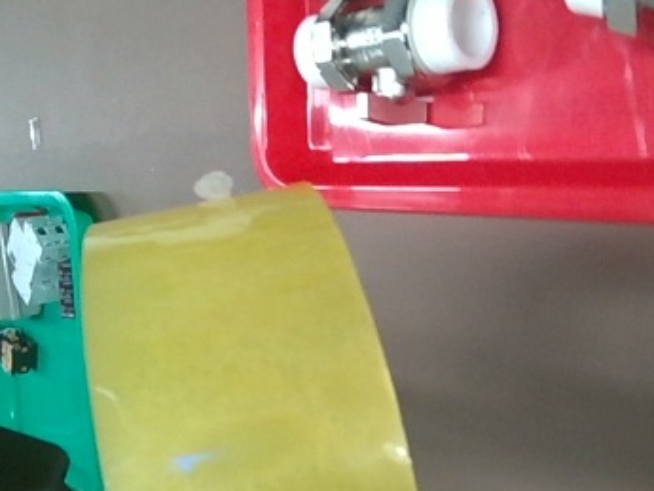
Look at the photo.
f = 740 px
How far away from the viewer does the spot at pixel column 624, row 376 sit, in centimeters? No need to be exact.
33 cm
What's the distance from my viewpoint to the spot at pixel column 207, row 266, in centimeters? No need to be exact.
14 cm
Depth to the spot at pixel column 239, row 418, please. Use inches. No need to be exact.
5 in
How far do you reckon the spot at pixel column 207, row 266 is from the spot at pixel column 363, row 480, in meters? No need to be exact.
0.05 m
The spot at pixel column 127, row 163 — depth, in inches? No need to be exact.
24 in
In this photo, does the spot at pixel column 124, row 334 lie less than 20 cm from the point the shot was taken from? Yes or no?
yes
